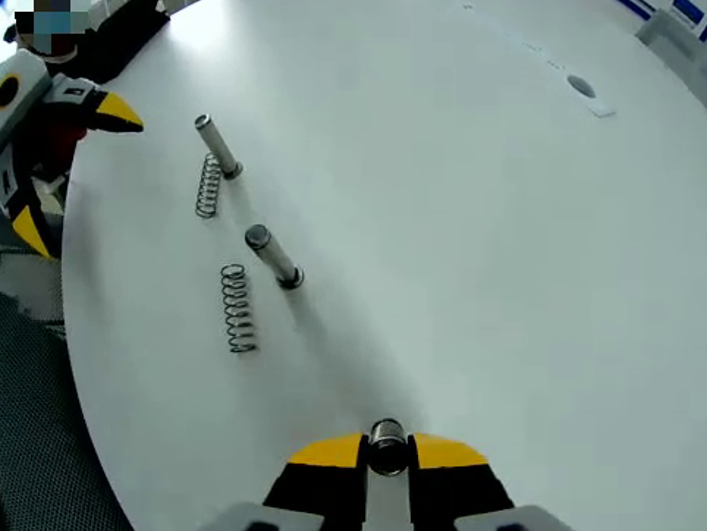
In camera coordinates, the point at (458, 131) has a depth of 8.5 inches.
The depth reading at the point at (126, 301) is 7.4 inches.
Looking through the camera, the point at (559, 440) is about 5.2 inches away.
